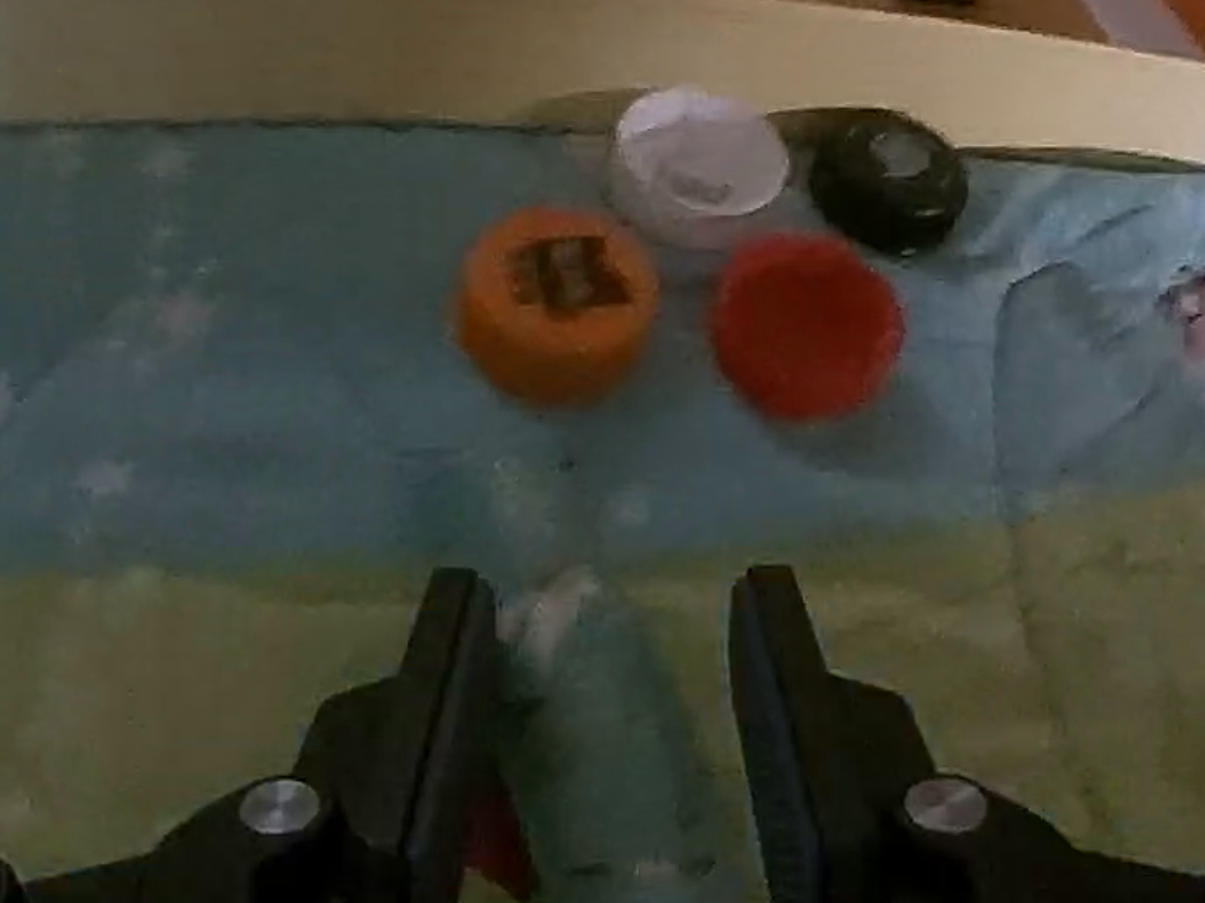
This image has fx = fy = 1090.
the orange disc seen at (560, 291) span across	3cm
the orange disc seen at (560, 291) depth	16cm
